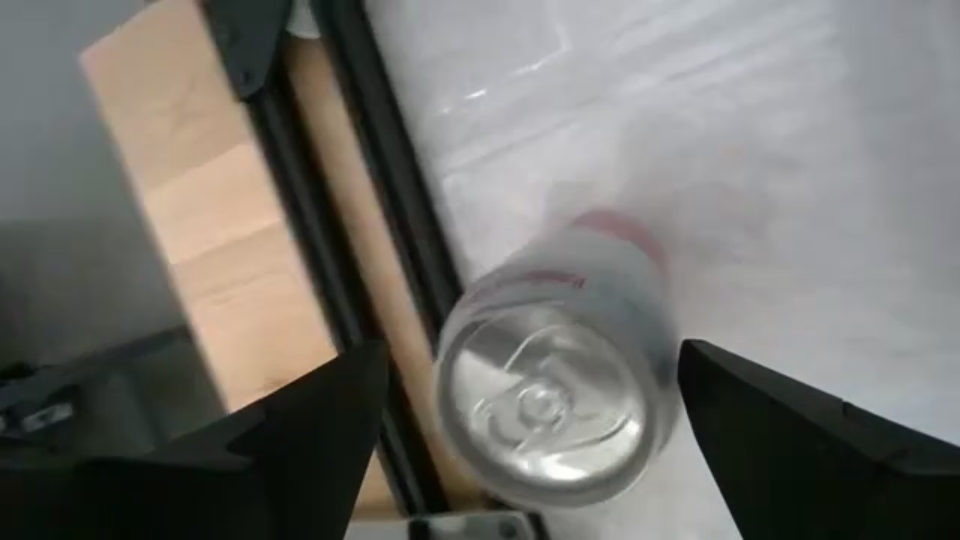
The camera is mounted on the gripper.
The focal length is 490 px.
Which side of the black frame rail at x=408, y=204, left or right from the camera's view, can a gripper come in from sideways with no risk of bumping the wooden strip at x=197, y=225?
Answer: right
If something were placed exactly halfway between the wooden strip at x=197, y=225 and the black frame rail at x=408, y=204, would it appear to the left of the wooden strip at x=197, y=225?
Answer: no
